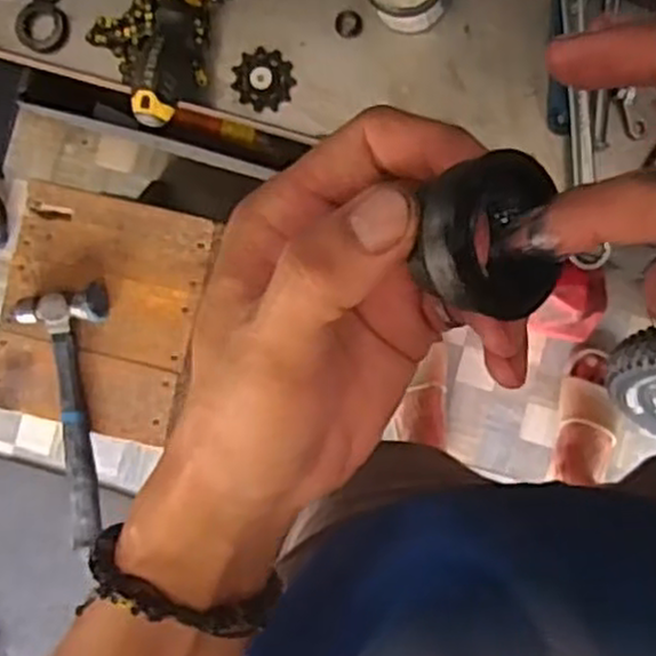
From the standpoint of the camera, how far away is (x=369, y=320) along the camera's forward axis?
27.8 centimetres

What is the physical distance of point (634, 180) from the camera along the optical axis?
0.18m

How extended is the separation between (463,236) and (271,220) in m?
0.08

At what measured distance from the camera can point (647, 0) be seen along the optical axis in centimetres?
51.3

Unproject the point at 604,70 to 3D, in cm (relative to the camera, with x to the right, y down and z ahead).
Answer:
(7.1, -6.6, 19.9)

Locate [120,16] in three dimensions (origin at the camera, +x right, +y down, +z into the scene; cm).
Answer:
(-14.4, -22.2, 58.6)

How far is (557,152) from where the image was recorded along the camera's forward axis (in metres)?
0.54

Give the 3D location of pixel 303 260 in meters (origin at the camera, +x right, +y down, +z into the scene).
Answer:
(-0.005, -0.017, 0.201)

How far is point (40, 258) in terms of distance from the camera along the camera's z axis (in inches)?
44.11

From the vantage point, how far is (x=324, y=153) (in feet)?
0.81

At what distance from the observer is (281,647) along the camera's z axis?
44.4 centimetres

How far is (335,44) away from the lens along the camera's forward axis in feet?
1.85

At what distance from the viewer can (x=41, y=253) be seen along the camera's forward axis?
1120 millimetres

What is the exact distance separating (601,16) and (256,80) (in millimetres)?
239
